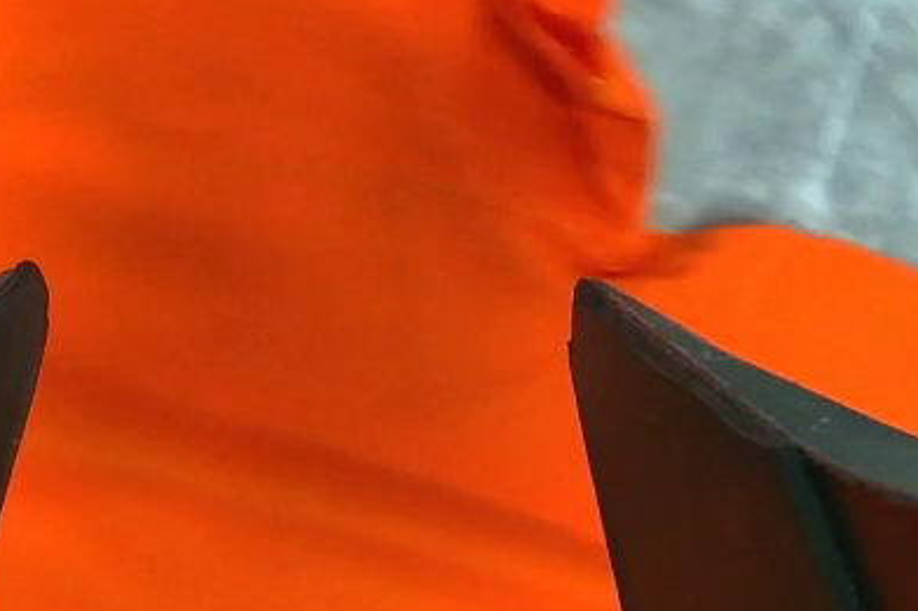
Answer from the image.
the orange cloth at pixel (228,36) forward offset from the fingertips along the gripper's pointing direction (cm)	9
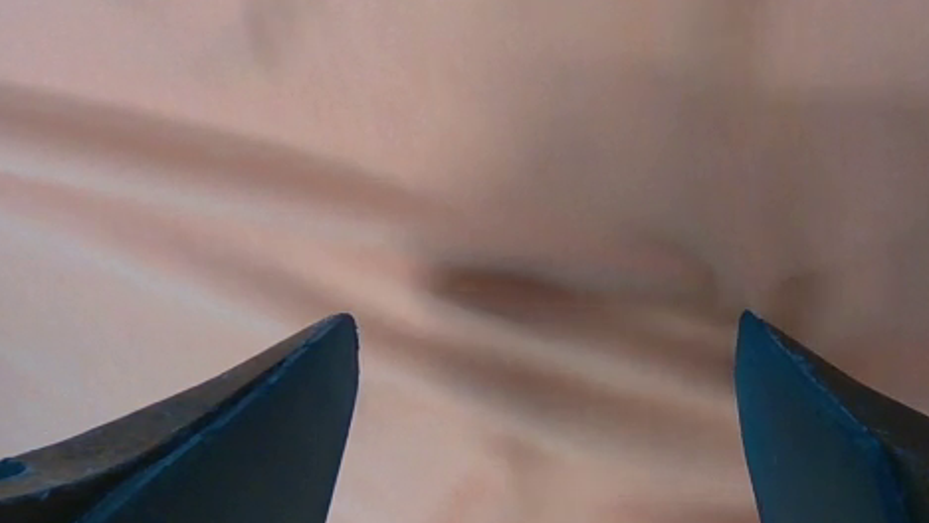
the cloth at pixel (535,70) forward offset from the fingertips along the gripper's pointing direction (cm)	3
